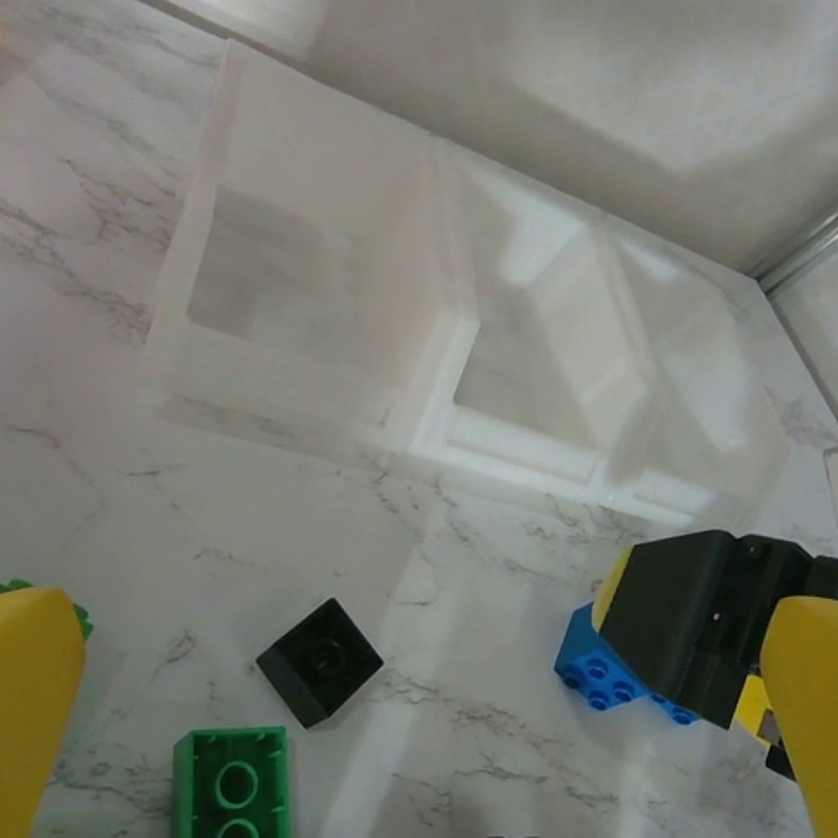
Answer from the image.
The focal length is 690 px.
> To come in line with the stationary gripper, must the black brick seen at 318,660 move to the left?
No
> Which direction in the image, down or up, should the green brick seen at 229,786 be moved toward the black brick seen at 318,660?
Up
> are your jaws left of the green brick seen at 229,786?
No
